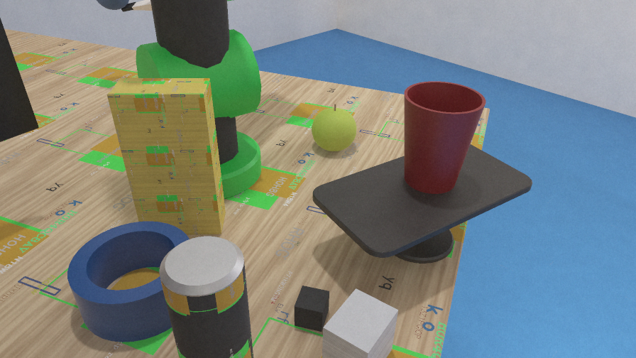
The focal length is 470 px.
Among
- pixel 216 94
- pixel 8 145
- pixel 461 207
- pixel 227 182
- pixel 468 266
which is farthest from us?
pixel 468 266

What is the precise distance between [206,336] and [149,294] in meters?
0.110

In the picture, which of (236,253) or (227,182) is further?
(227,182)

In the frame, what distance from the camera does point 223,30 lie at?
19.86 inches

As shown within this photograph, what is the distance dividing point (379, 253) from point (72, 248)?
1.086ft

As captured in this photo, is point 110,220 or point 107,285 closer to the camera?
point 107,285

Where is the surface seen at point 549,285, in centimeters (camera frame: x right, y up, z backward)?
(72.8, -33.4, -147.1)

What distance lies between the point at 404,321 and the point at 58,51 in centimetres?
96.6

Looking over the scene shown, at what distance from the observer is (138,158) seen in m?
0.462

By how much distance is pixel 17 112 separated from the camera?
465mm

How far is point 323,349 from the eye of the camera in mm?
371

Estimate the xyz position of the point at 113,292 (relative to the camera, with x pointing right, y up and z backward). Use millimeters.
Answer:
(-169, -94, -386)

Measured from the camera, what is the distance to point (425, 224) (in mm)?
428

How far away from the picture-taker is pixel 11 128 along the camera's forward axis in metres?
0.465

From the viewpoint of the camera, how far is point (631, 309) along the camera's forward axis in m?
1.394

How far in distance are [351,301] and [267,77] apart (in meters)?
0.622

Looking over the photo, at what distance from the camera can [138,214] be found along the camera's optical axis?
1.641ft

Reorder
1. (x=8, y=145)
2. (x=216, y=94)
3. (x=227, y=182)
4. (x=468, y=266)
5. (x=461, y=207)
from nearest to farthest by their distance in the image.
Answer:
1. (x=461, y=207)
2. (x=216, y=94)
3. (x=227, y=182)
4. (x=8, y=145)
5. (x=468, y=266)

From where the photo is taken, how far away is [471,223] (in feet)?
5.649

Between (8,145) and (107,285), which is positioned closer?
(107,285)

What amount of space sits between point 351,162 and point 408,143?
0.206 metres

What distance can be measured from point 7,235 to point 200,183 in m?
0.230

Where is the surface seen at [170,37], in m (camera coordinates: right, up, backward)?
(-0.154, 0.147, -0.485)
